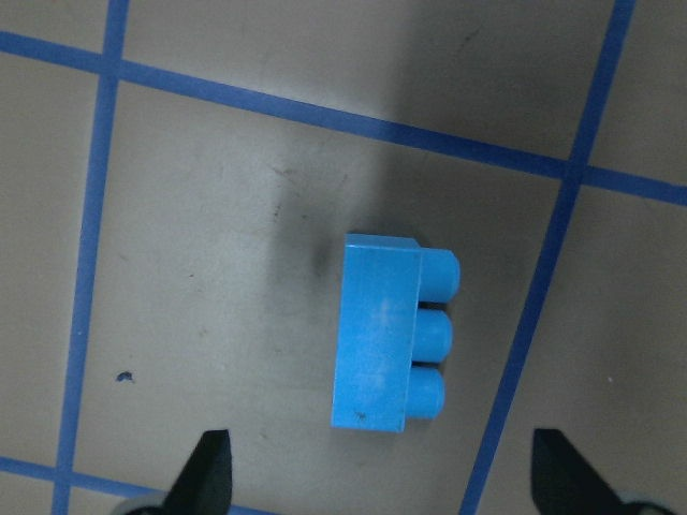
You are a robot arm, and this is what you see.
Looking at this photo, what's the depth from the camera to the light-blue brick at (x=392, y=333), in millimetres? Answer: 240
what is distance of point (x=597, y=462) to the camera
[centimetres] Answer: 29.2
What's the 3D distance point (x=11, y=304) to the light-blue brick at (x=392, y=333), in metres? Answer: 0.209
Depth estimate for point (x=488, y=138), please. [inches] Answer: 9.8
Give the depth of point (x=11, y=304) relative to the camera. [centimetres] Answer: 27.2
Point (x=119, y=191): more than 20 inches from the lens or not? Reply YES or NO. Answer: NO
